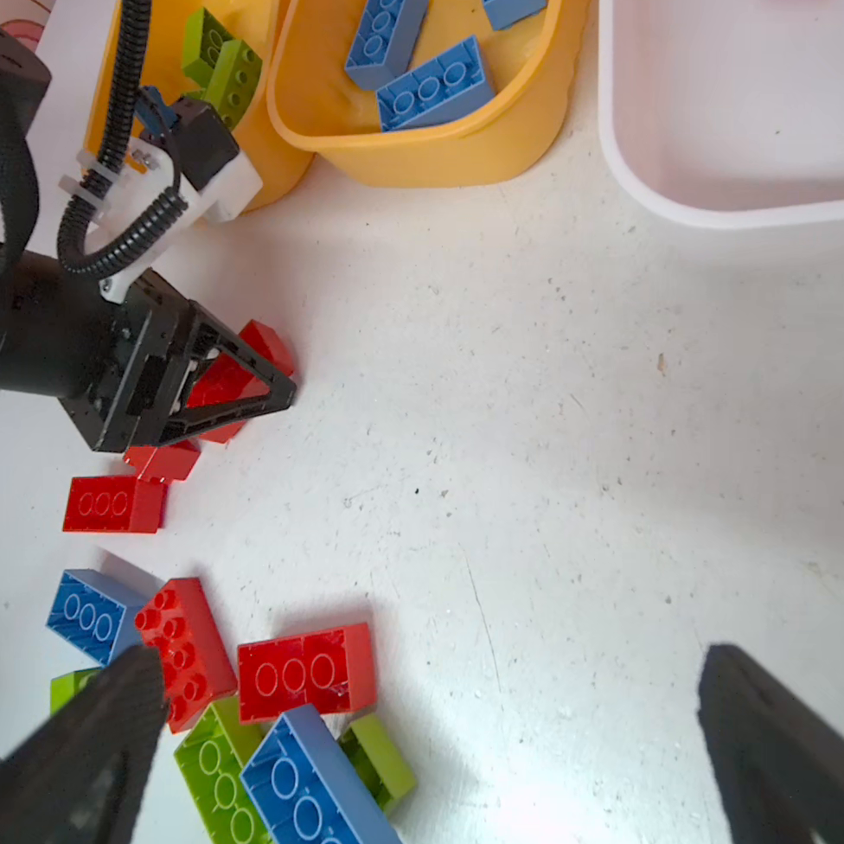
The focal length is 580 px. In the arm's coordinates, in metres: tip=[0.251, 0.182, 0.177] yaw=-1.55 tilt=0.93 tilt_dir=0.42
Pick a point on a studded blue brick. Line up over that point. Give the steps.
Studded blue brick: at (396, 8)
Spot straight below the gripper: (609, 620)
Gap right in the picture ≈ -0.084 m
Gap up in the picture ≈ 0.319 m
Picture right, in the arm's axes = (cos(yaw), sin(yaw)) = (cos(-1.55), sin(-1.55)) = (0.021, -1.000)
Picture up, in the arm's axes = (-sin(yaw), cos(yaw)) = (1.000, 0.021)
Move = gap right × picture right + gap up × picture up = -0.084 × (0.021, -1.000) + 0.319 × (1.000, 0.021) = (0.317, 0.091) m
Goal = tip + move = (0.251, 0.182) + (0.317, 0.091) = (0.568, 0.273) m
Distance to move = √(0.317² + 0.091²) = 0.330 m
Lined up already (within 0.02 m)? 0.330 ≥ 0.02, so no
